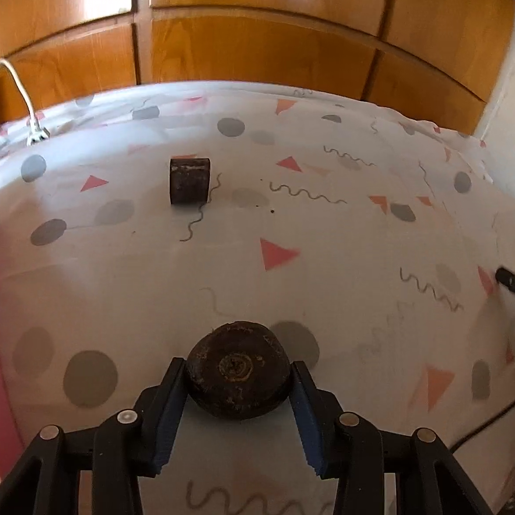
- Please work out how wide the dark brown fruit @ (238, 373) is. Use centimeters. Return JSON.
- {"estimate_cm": 4.2}
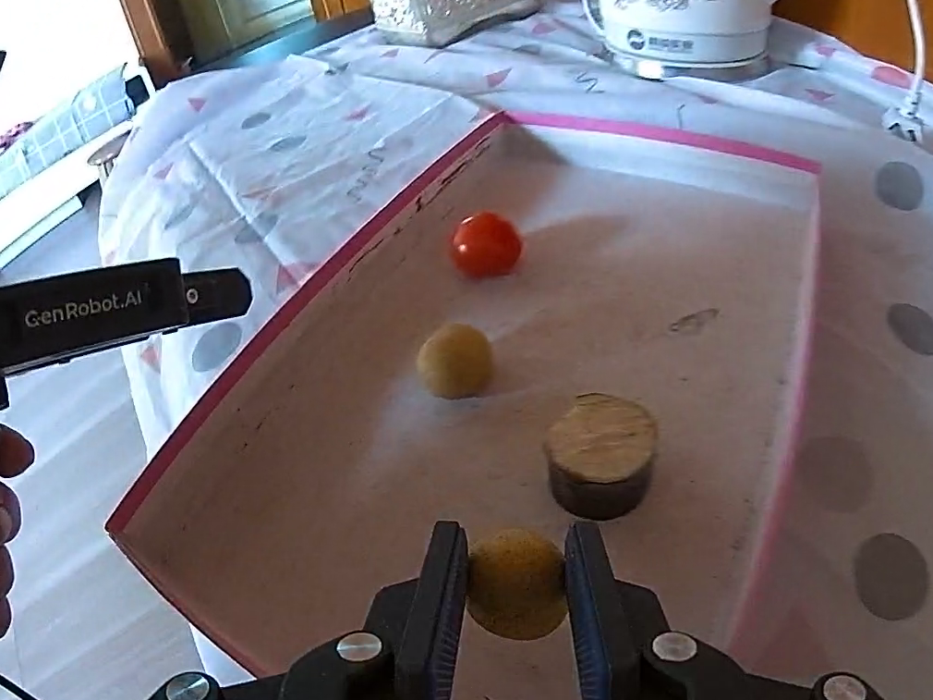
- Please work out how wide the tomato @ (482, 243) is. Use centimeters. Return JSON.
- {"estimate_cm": 3.0}
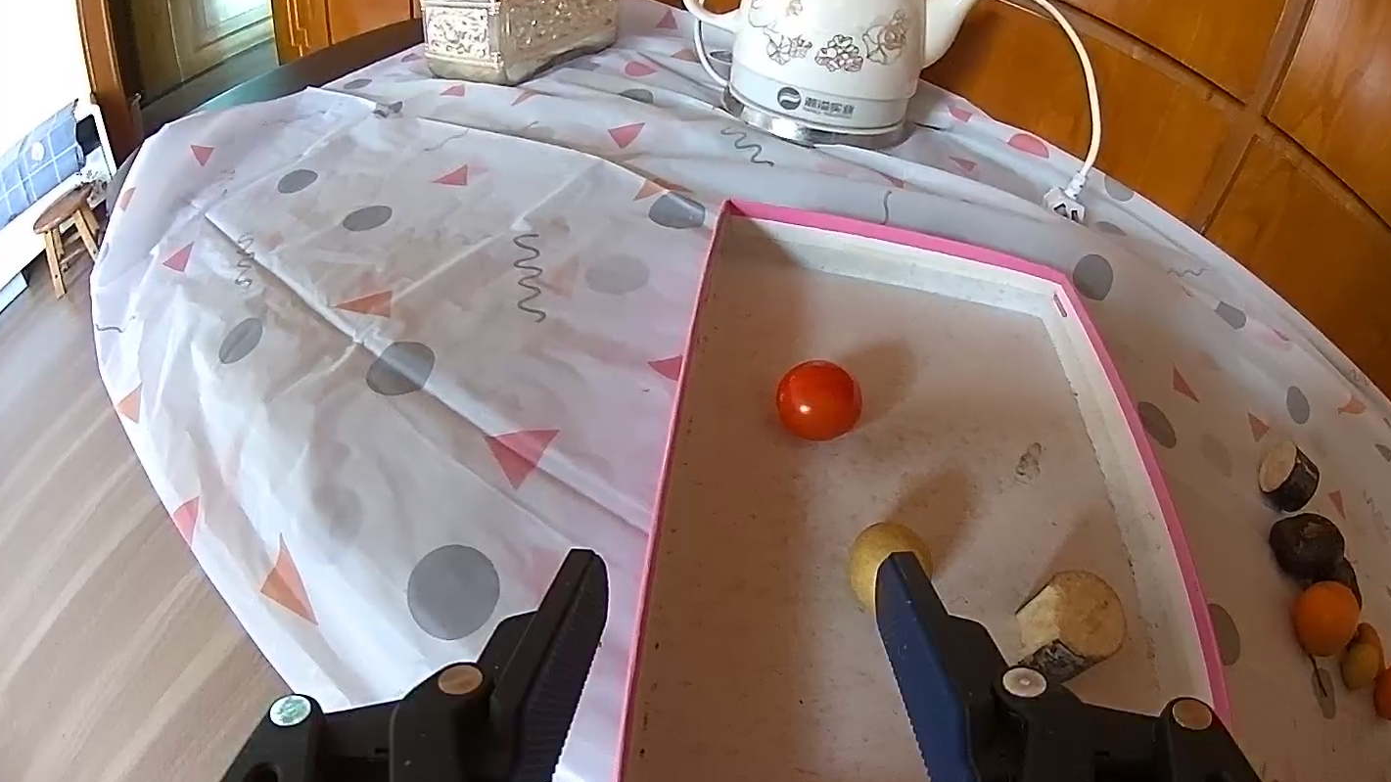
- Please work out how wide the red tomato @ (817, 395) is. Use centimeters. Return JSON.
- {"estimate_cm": 3.0}
